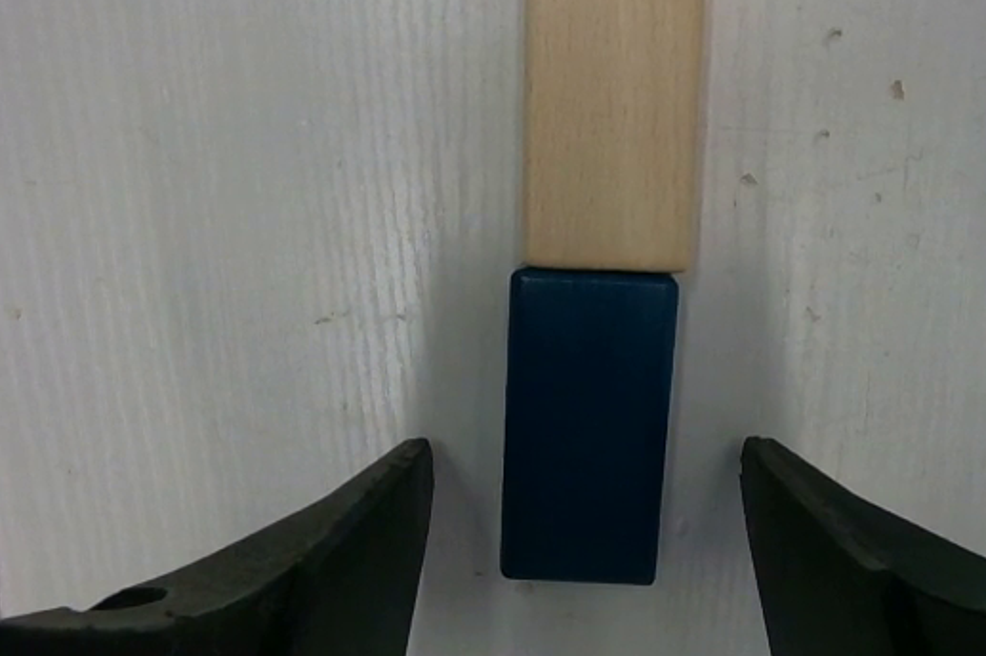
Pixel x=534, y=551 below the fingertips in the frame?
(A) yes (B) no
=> (A) yes
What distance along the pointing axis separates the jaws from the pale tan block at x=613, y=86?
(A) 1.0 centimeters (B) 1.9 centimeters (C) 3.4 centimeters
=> (C) 3.4 centimeters
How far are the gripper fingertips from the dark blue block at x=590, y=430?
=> 1.3 centimeters
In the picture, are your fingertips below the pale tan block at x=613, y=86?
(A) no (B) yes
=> (B) yes
